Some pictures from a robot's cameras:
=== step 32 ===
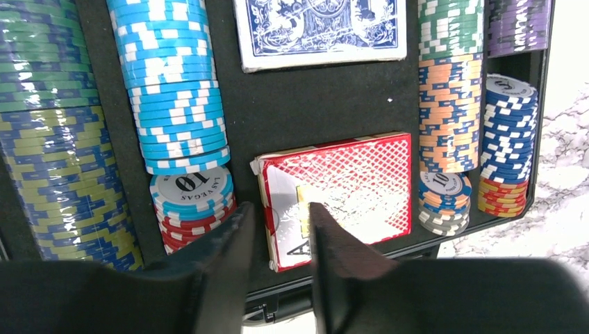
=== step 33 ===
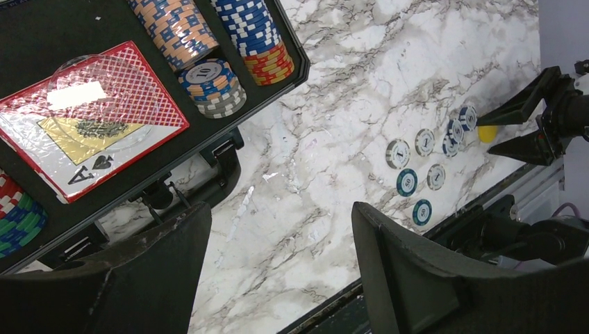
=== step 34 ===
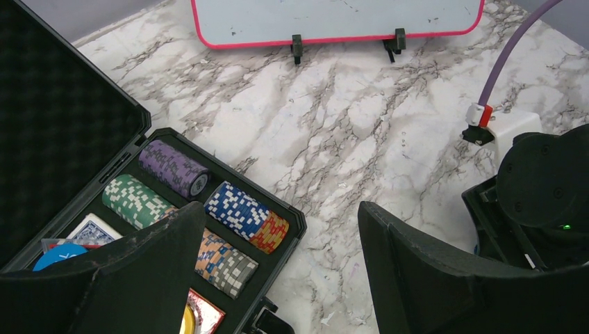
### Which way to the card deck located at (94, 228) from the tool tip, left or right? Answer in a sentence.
Measured against the claw, the card deck located at (94, 228) lies left.

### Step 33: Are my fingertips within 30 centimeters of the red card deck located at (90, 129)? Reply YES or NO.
YES

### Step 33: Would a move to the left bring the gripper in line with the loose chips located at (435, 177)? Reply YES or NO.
NO

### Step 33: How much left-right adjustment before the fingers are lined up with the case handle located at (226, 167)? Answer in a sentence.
The left/right displacement of the case handle located at (226, 167) relative to the tool tip is 5.4 centimeters to the left.

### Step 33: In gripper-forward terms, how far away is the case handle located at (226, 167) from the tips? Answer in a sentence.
The axial distance from the jaws to the case handle located at (226, 167) is 8.9 centimeters.

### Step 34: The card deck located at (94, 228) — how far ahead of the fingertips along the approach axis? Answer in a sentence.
Projected onto the approach axis, the distance from the fingertips to the card deck located at (94, 228) comes to 6.6 centimeters.

